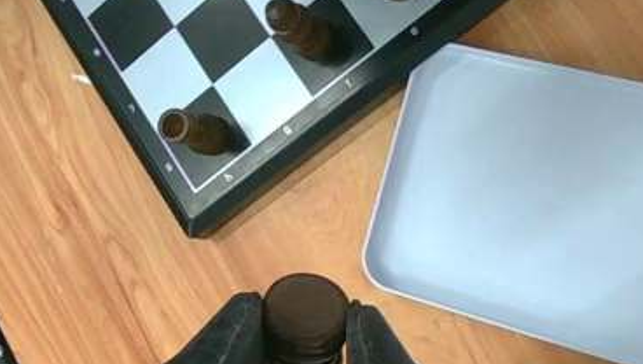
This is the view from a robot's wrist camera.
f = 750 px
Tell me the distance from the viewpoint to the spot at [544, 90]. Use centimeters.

roughly 29.0 centimeters

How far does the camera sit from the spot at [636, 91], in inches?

roughly 11.0 inches

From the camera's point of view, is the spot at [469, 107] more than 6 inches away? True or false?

true

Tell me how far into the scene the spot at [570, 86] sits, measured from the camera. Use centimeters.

roughly 28.7 centimeters

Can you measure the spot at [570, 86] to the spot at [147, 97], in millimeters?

roughly 175 millimeters

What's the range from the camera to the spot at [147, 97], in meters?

roughly 0.327 meters

